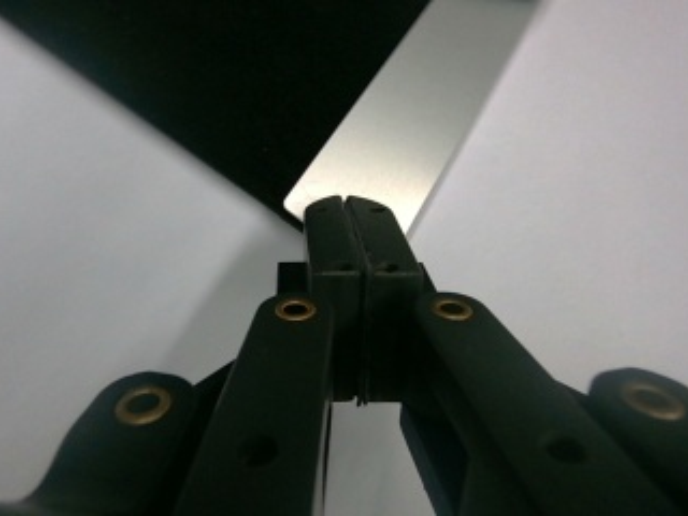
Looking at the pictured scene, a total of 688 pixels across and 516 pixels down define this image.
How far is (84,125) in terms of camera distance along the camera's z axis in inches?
4.05

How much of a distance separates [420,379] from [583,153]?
0.108 metres

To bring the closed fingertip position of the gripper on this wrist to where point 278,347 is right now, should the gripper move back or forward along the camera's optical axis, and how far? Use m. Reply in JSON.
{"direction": "back", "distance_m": 0.039}

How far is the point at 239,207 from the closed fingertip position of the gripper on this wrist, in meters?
0.024

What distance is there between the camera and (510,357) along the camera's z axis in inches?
2.63

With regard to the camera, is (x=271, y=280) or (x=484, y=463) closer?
(x=484, y=463)

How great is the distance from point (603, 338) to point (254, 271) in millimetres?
98

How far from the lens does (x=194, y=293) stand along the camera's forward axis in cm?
10.1

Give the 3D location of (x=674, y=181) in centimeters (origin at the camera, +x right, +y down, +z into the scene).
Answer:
(11.0, -2.5, 16.2)

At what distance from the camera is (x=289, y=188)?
11.0 cm

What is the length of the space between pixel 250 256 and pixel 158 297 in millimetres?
22

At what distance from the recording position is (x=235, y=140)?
11.3 centimetres

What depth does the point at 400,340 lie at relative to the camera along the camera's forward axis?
8.5 cm

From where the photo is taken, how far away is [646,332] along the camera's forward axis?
5.48 inches

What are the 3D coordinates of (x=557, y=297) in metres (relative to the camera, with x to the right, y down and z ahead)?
(0.059, 0.011, 0.132)

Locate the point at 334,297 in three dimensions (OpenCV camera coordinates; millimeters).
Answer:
(-2, 7, 83)

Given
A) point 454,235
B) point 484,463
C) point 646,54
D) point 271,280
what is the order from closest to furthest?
point 484,463 → point 271,280 → point 454,235 → point 646,54

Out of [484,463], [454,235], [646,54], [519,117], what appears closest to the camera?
[484,463]

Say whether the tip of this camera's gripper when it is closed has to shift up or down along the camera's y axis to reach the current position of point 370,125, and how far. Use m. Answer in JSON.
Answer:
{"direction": "up", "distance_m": 0.031}

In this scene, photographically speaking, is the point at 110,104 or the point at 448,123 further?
the point at 448,123

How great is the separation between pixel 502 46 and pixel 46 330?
15.2 centimetres

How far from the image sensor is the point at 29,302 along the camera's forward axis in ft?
0.294

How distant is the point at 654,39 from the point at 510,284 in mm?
125

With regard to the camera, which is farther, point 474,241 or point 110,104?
point 474,241

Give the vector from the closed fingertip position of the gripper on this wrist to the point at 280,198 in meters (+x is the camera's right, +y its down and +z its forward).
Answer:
(-0.013, -0.010, 0.004)

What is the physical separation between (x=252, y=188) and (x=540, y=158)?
8.9cm

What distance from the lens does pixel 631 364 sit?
0.440 feet
